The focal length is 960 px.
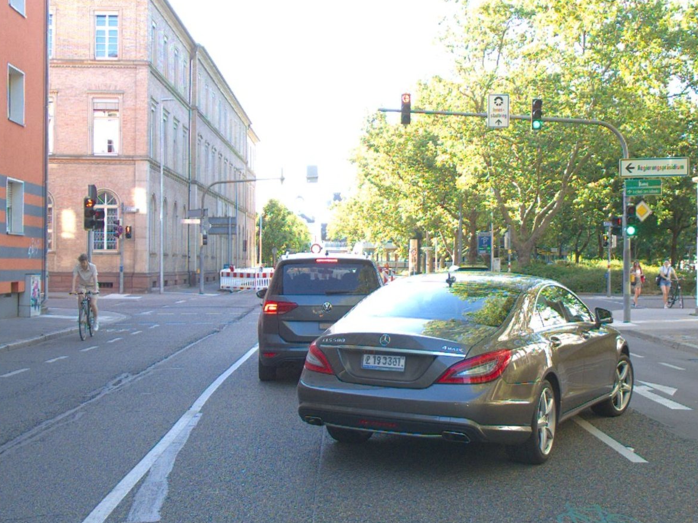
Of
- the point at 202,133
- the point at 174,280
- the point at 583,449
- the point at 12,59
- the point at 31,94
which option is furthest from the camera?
the point at 202,133

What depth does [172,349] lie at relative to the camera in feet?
57.0

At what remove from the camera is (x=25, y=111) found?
25.5 m

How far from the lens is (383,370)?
689cm

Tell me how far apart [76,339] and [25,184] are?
280 inches

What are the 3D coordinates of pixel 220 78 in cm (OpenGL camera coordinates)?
(-871, 1187, -6519)

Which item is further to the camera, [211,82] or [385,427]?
[211,82]

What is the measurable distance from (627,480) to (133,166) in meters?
39.6

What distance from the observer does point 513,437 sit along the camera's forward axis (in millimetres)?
6887

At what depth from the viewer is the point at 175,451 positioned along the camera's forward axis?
796cm

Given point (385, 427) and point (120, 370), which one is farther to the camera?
point (120, 370)

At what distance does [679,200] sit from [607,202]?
6.84 m

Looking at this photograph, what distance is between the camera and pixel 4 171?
78.7 feet

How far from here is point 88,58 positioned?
44.2 meters

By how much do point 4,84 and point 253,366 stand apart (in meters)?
13.3

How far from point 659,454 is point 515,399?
72.3 inches

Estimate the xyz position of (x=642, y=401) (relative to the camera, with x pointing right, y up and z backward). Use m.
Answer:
(3.40, -1.54, -11.04)

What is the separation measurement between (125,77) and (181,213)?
11.1m

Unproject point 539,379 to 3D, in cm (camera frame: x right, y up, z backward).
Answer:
(140, -83, -704)

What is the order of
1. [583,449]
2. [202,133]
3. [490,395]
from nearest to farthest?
[490,395] → [583,449] → [202,133]

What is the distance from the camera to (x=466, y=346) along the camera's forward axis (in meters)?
6.75

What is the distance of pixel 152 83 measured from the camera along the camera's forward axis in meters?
45.3

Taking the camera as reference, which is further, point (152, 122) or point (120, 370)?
point (152, 122)
